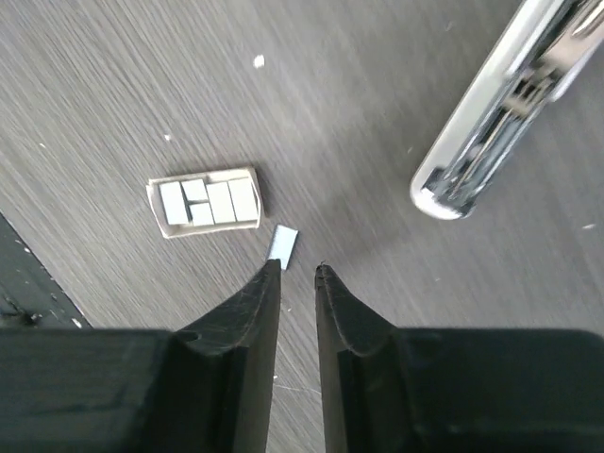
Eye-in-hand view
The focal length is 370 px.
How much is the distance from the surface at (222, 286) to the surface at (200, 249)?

26 mm.

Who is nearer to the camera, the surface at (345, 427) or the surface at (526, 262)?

The surface at (345, 427).

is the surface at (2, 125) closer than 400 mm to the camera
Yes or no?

Yes.

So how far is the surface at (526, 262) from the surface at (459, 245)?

34 mm.

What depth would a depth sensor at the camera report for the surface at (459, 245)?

187 mm.

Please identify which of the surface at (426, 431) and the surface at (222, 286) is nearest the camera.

The surface at (426, 431).

